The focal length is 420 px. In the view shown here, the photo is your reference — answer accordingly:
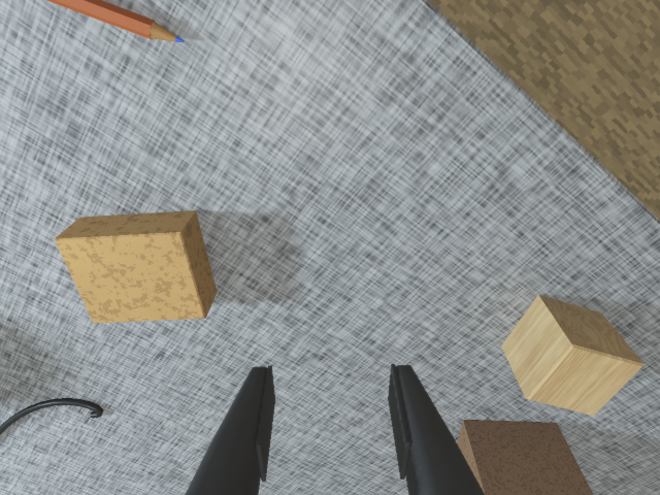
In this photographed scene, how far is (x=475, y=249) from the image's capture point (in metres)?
0.242

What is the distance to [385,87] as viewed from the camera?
0.650 ft

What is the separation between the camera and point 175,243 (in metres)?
0.213

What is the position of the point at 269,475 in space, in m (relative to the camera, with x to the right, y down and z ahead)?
(-0.052, 0.198, 0.362)

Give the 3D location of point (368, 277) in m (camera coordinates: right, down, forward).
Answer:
(0.024, 0.019, 0.254)

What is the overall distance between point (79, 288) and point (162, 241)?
60mm

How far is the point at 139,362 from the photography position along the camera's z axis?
0.295m

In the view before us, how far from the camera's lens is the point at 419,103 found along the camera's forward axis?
0.661 ft

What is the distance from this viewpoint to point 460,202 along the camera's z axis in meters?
0.227

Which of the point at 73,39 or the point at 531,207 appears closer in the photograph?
the point at 73,39

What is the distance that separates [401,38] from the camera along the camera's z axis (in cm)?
18.7

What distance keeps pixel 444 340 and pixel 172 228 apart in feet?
0.606

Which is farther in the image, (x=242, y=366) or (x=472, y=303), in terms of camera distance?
(x=242, y=366)

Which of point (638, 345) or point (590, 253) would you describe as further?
point (638, 345)

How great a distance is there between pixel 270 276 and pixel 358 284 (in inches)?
2.12

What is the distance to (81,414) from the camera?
12.81 inches

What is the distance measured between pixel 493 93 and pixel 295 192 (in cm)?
10.9
